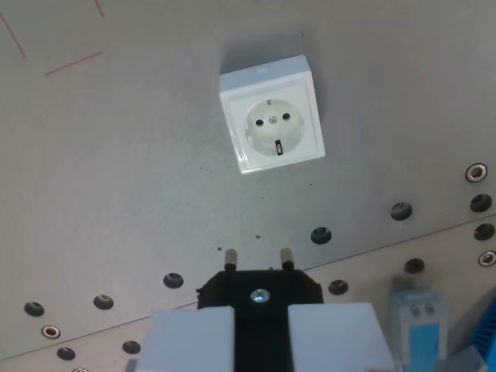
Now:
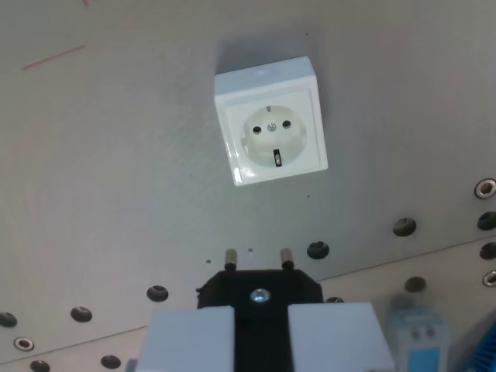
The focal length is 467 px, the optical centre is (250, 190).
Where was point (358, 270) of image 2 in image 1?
[359, 254]
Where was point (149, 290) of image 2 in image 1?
[165, 277]
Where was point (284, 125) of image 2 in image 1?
[284, 117]
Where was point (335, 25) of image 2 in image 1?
[328, 25]
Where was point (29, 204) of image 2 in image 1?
[53, 200]
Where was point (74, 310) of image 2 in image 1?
[96, 298]
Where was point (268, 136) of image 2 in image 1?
[270, 127]
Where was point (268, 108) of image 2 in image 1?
[268, 101]
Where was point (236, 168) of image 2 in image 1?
[241, 158]
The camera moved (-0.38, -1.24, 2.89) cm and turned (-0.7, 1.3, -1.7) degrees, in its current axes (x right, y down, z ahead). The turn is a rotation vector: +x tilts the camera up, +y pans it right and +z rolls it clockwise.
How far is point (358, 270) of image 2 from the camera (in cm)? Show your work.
Same point in image 1: (359, 254)
Lens distortion: small
Corrected for the turn = (359, 254) rotated by (0.7, -1.3, 1.7) degrees = (346, 251)
Shift in y = 251 - 270 = -19 px
Pixels from centre = 251 - 190 = 61 px
Depth = (focal length × move down - pixels from centre × move ahead) / shift = (467 × (-1.24) - 61 × 2.89) / (-19) = (-579.08 - 176.29) / (-19) = -755.37 / (-19) = 39.8 cm
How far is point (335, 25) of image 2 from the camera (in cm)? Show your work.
Same point in image 1: (328, 25)
Lens distortion: small
Corrected for the turn = (328, 25) rotated by (0.7, -1.3, 1.7) degrees = (322, 21)
Shift in x = 322 - 335 = -13 px
Pixels from centre = 322 - 250 = 72 px
Depth = (focal length × move right - pixels from centre × move ahead) / shift = (467 × (-0.38) - 72 × 2.89) / (-13) = (-177.46 - 208.08) / (-13) = -385.54 / (-13) = 29.7 cm
